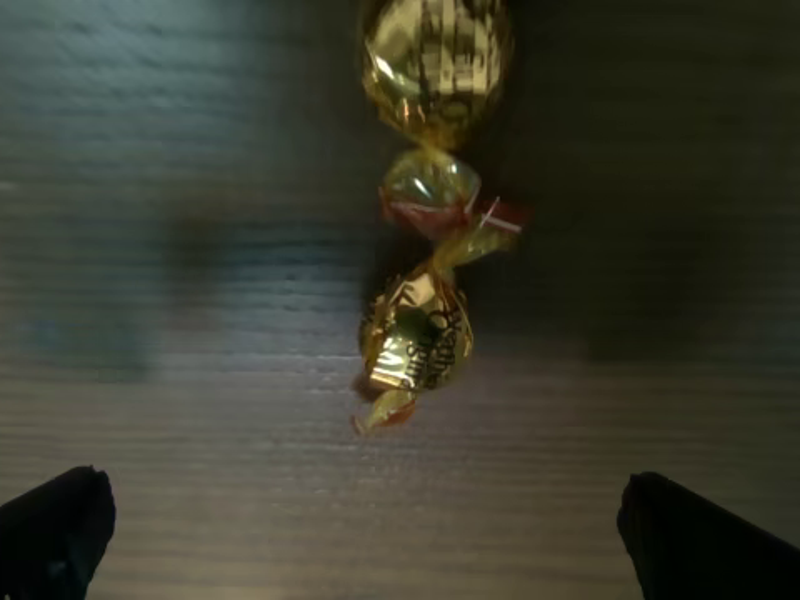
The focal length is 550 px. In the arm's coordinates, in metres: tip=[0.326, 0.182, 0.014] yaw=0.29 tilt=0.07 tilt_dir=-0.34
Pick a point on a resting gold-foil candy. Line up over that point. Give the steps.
Resting gold-foil candy: at (435, 40)
Where the gripper would land: (369, 403)
Offset right in the picture ≈ 0.008 m
Offset up in the picture ≈ 0.070 m
Picture right, in the arm's axes = (cos(yaw), sin(yaw)) = (cos(0.29), sin(0.29)) = (0.958, 0.286)
Picture up, in the arm's axes = (-sin(yaw), cos(yaw)) = (-0.286, 0.958)
Move = offset right · picture right + offset up · picture up = 0.008 · (0.958, 0.286) + 0.070 · (-0.286, 0.958) = (-0.012, 0.069) m
New position = tip + move = (0.326, 0.182) + (-0.012, 0.069) = (0.314, 0.251) m
Length of the move = √((-0.012)² + 0.069²) = 0.070 m
Lined up already (within 0.02 m)? 0.070 ≥ 0.02, so no
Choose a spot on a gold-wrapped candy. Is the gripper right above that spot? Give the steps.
Gold-wrapped candy: at (417, 327)
Where the gripper would land: (369, 403)
Offset right in the picture ≈ 0.008 m
Offset up in the picture ≈ 0.021 m
Picture right, in the arm's axes = (cos(yaw), sin(yaw)) = (cos(0.29), sin(0.29)) = (0.958, 0.286)
Picture up, in the arm's axes = (-sin(yaw), cos(yaw)) = (-0.286, 0.958)
Move = offset right · picture right + offset up · picture up = 0.008 · (0.958, 0.286) + 0.021 · (-0.286, 0.958) = (0.002, 0.022) m
New position = tip + move = (0.326, 0.182) + (0.002, 0.022) = (0.328, 0.204) m
Length of the move = √(0.002² + 0.022²) = 0.022 m
Lined up (within 0.02 m)? 0.022 ≥ 0.02, so no
